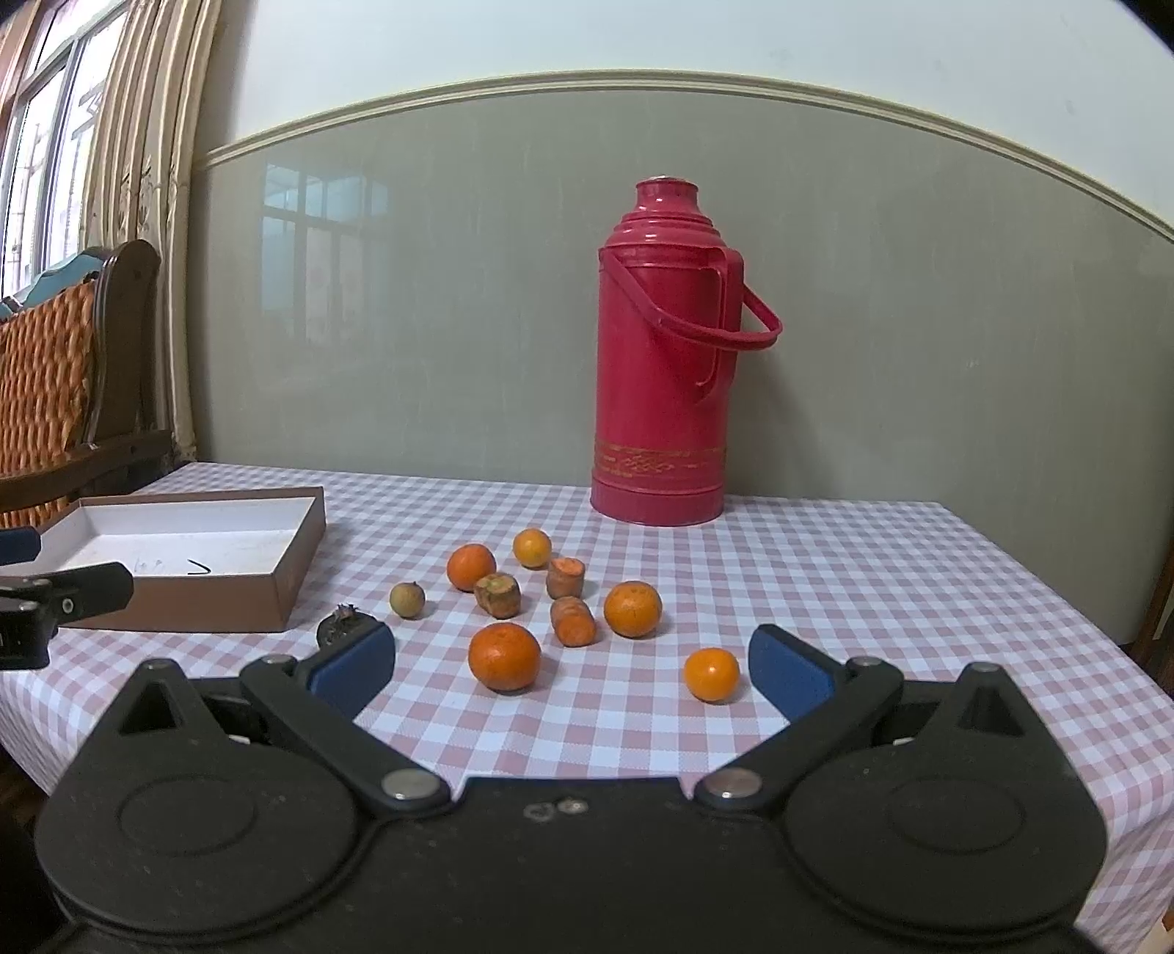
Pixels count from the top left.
- How wide is the small orange seen at (633, 607) where the fingers would close on it? Roughly is fine.
- 4 cm.
- Find the depth of the small brown fruit seen at (499, 594). Roughly is fine.
- 38 cm.
- How far is the small orange seen at (633, 607) from where the picture was taken? Roughly is fine.
- 36 cm.
- How far is the shallow box from me, looking through this camera? Roughly is fine.
- 44 cm.
